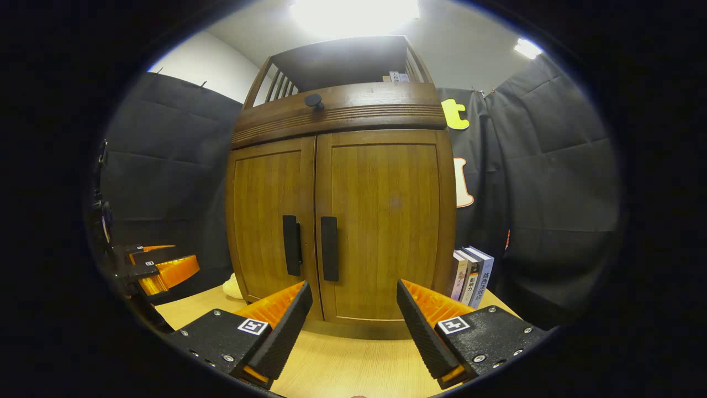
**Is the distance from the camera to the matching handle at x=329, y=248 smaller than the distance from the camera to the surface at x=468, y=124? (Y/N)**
Y

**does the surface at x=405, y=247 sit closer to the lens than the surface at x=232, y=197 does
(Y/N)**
Y

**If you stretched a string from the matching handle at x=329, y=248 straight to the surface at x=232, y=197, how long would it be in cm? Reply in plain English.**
Roughly 28 centimetres in a straight line.

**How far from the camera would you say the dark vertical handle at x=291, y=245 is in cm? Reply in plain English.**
Roughly 31 centimetres.

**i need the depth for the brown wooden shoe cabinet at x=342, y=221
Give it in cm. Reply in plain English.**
I'd say 31 centimetres.

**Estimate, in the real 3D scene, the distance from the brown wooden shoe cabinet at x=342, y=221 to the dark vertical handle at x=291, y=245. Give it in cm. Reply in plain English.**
roughly 11 centimetres

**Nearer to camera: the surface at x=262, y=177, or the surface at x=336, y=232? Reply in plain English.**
The surface at x=336, y=232, I think.

